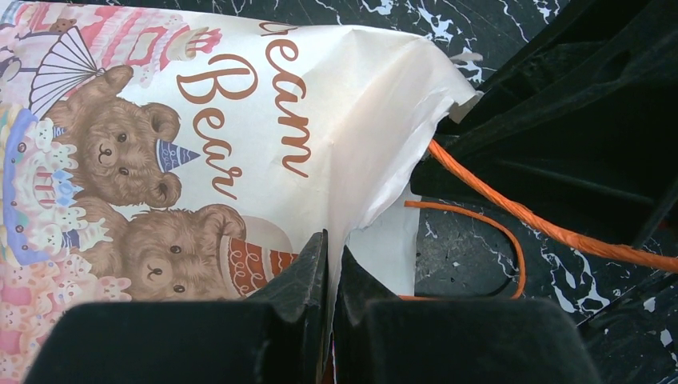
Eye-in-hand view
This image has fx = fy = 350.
The z-distance from the camera to point column 101, row 200 is fourteen centimetres.
A string stretched from point column 46, row 241 to point column 28, row 62 would measure seven centimetres.
The distance from the camera to point column 28, row 62 comes out to fourteen centimetres.
The camera is separated from point column 41, row 300 by fourteen centimetres.
